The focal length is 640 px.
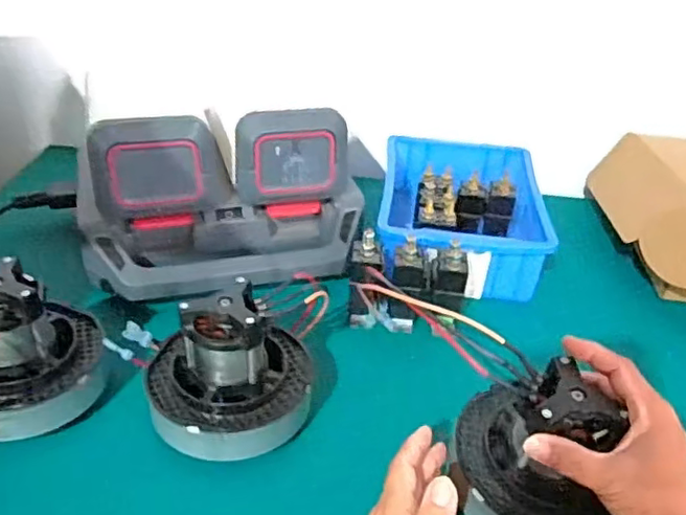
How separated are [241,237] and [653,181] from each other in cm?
45.7

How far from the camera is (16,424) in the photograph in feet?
1.51

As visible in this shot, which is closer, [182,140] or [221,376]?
[221,376]

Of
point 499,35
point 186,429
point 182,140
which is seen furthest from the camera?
point 499,35

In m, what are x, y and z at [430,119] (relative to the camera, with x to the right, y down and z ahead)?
(0.154, -0.236, 1.149)

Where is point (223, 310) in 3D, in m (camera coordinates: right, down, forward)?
(-0.085, 0.039, 0.455)

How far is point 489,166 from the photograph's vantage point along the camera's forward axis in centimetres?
82.2

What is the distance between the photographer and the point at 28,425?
464 millimetres

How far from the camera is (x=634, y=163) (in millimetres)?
774

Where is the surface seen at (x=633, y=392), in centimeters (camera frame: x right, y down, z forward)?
(18.0, 8.4, 39.1)

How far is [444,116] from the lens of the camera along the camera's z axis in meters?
1.15

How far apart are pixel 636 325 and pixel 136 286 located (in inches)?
20.12

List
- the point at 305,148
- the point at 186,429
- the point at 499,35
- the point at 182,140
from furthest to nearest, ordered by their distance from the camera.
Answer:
the point at 499,35 > the point at 305,148 > the point at 182,140 > the point at 186,429

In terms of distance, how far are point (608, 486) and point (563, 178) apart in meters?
0.85

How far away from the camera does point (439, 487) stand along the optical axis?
360 mm

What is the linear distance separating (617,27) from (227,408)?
906 millimetres

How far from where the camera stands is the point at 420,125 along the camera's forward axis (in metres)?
1.15

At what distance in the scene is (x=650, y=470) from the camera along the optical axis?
0.36 meters

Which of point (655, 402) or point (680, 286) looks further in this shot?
point (680, 286)

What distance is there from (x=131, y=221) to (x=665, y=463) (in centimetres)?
49.2

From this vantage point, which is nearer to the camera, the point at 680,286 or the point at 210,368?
the point at 210,368

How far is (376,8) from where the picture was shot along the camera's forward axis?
1092 mm

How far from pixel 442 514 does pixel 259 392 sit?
0.18 m
